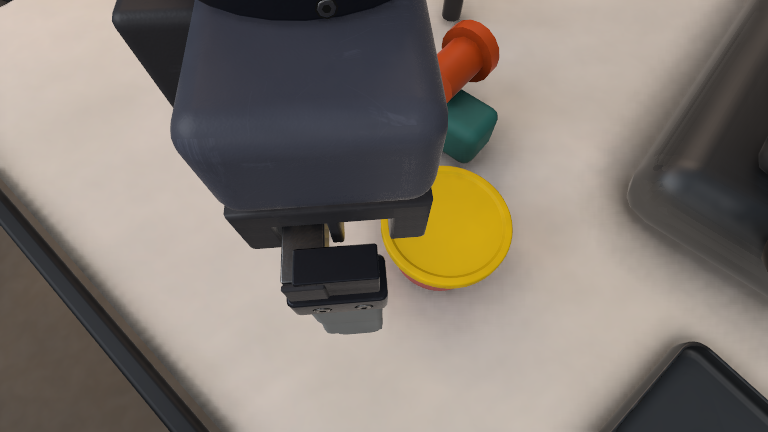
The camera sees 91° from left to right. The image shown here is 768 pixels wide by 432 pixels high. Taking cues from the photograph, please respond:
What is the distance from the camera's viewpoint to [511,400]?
0.273m

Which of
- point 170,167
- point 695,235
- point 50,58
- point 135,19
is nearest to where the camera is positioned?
point 135,19

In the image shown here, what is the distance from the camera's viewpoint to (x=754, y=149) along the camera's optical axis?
0.282m

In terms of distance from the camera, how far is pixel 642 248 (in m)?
0.323

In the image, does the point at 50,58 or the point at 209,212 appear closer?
the point at 209,212

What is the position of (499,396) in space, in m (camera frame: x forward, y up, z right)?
(0.274, -0.130, 0.083)

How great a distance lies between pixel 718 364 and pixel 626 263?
0.088 metres

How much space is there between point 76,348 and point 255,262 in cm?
103.7

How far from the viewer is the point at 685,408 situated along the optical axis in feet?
0.879

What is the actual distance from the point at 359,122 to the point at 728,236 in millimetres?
331

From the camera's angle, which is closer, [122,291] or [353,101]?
[353,101]

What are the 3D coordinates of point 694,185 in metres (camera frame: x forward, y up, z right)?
(0.275, 0.022, 0.224)

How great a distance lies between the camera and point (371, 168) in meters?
0.069

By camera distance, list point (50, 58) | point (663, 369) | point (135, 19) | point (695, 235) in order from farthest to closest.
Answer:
point (50, 58) → point (695, 235) → point (663, 369) → point (135, 19)

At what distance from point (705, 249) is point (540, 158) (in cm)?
14.4

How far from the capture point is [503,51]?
0.423 meters

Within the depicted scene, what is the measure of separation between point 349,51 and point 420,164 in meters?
0.023

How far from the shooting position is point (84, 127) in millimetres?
376

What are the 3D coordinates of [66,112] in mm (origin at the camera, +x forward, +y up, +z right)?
(384, 104, -320)

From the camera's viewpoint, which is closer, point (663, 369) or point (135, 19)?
point (135, 19)

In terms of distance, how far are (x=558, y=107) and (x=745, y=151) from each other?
6.02 inches

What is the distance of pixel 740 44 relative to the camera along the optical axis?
34.3 cm

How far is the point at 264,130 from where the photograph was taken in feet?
0.199
